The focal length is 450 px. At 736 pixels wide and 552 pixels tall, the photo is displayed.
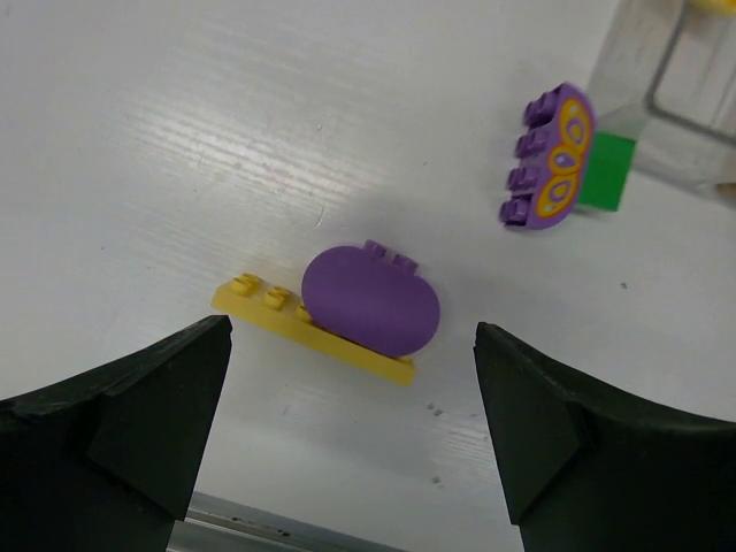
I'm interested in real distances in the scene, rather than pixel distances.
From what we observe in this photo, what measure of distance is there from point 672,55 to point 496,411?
205 mm

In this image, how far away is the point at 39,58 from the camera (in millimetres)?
209

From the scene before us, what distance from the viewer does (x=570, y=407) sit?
0.08 meters

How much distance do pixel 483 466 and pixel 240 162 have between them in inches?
7.94

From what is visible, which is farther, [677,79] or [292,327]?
[677,79]

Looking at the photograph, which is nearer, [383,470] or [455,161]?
[455,161]

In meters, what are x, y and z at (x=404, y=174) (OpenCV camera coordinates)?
(0.018, -0.052, 0.221)

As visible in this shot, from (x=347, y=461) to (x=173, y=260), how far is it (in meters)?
0.14

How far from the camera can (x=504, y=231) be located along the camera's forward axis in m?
0.23

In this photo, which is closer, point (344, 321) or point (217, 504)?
point (344, 321)

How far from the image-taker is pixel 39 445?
6.5 centimetres

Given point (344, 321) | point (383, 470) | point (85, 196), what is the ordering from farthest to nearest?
point (383, 470) → point (85, 196) → point (344, 321)

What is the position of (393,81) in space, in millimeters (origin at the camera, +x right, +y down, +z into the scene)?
(12, -95, 215)

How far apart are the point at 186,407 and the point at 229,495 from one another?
0.15m

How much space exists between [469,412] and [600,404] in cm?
16.6

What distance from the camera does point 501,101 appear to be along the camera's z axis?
21.8 centimetres

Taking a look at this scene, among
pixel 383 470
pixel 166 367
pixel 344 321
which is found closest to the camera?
pixel 166 367

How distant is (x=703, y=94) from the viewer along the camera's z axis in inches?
8.66

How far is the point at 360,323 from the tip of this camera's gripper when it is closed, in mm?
49

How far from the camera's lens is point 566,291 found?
0.758 ft

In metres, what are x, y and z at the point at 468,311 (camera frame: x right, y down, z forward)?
(0.051, 0.016, 0.231)

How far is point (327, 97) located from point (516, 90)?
0.301 feet

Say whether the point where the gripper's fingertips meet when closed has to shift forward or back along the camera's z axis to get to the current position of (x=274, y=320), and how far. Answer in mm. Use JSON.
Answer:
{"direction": "forward", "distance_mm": 49}

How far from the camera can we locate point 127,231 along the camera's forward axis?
8.70 inches

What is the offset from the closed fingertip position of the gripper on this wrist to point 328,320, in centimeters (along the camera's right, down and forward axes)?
(-1.1, 0.1, 4.8)

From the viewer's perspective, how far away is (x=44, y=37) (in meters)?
0.21

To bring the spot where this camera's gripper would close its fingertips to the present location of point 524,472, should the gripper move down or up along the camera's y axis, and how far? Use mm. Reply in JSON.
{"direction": "down", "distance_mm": 26}
